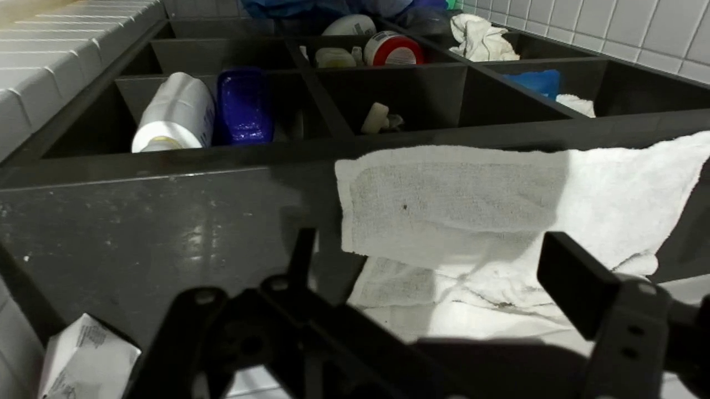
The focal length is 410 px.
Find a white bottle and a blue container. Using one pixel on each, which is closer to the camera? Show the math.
White bottle: at (176, 126), depth ≈ 39.2 cm
Blue container: at (245, 119), depth ≈ 55.7 cm
Compare the depths: 39.2 < 55.7
Answer: white bottle
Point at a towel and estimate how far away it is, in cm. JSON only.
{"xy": [452, 208], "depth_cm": 35.4}
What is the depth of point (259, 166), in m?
0.305
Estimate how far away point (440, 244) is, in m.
0.369
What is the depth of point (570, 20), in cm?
75.3
